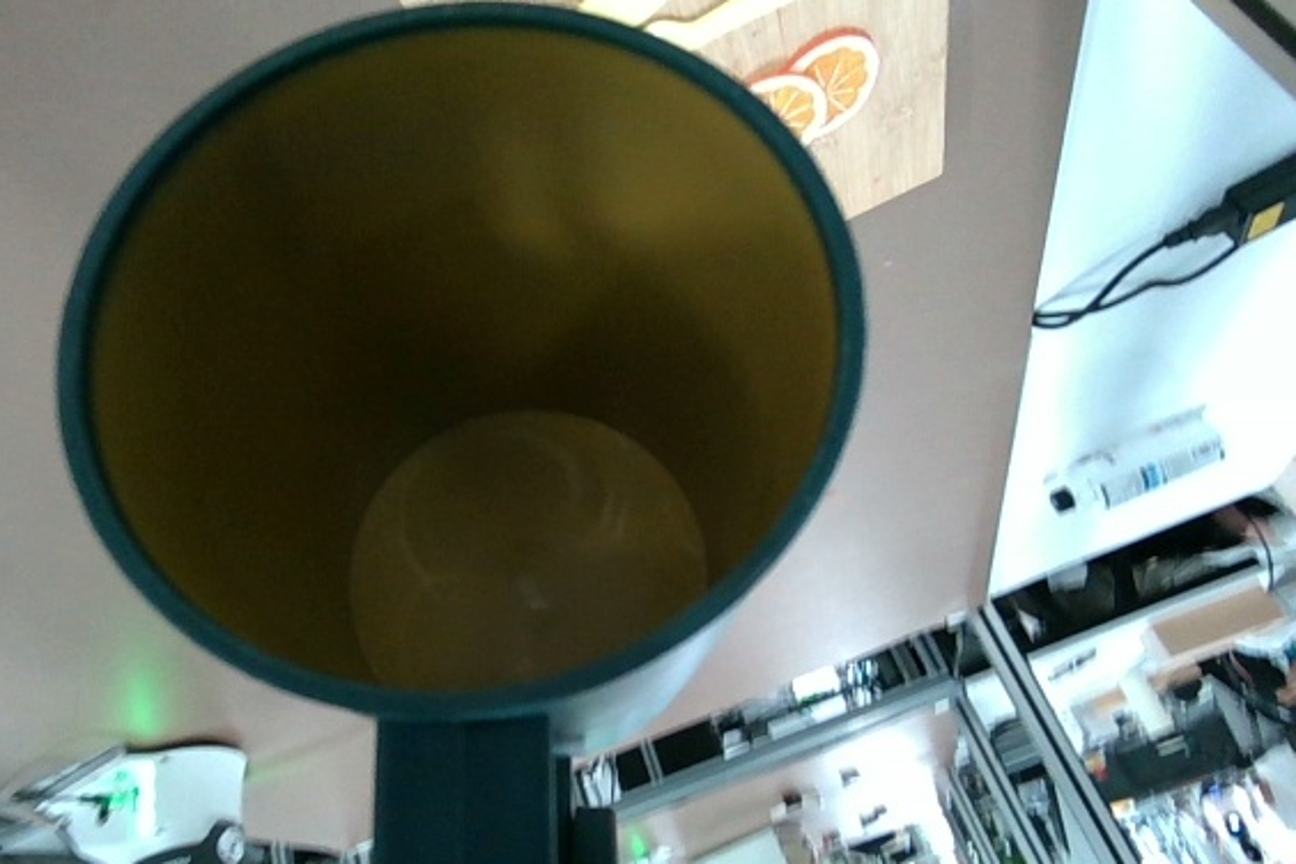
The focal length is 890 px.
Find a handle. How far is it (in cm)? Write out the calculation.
Pixel: (463, 789)
Edge pixels: (375, 856), (557, 851)
Span in pixels = √((557 - 375)² + (856 - 851)²) = 182 px
True span ≈ 1.9 cm
Distance from the camera = focal length · true span / span in pixels = 890 · 1.9 / 182 = 9.3 cm
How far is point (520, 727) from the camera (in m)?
0.091
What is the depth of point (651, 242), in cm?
11.9
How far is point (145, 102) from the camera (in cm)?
38.8
